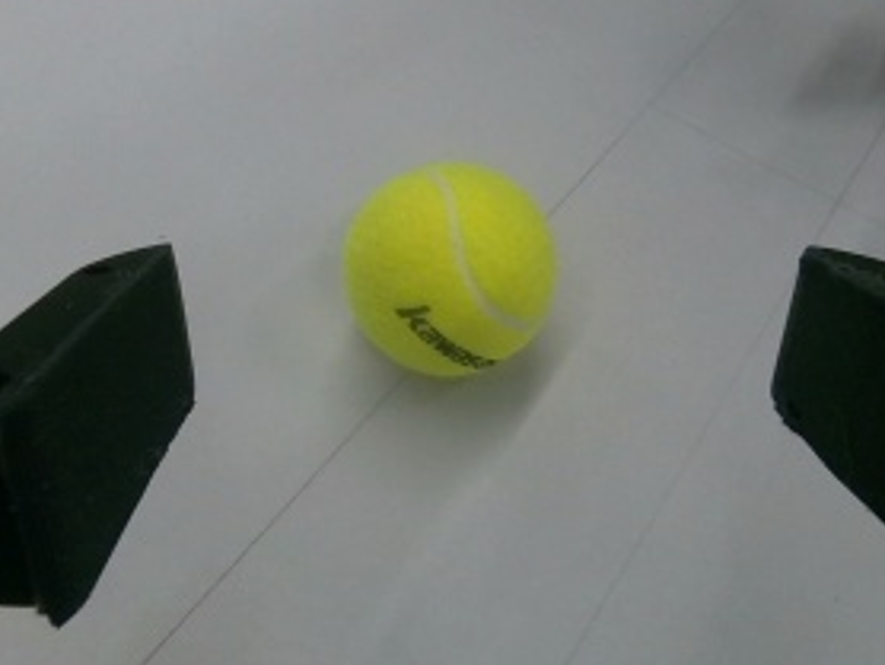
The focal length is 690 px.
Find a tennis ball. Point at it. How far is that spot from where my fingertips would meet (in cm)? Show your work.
Where the fingertips would meet: at (469, 310), depth ≈ 10.8 cm
Tennis ball: at (450, 249), depth ≈ 19.1 cm
Forward = object depth - fingertip depth = 19.1 - 10.8 = 8.3 cm
Right of the fingertips ≈ -0.2 cm
Down from the fingertips ≈ -2.0 cm
Distance = √(forward² + right² + down²) = √(8.3² + (-0.2)² + (-2.0)²) = 8.5 cm
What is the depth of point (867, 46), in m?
0.362
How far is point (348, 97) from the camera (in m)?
0.310
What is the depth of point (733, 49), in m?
0.351
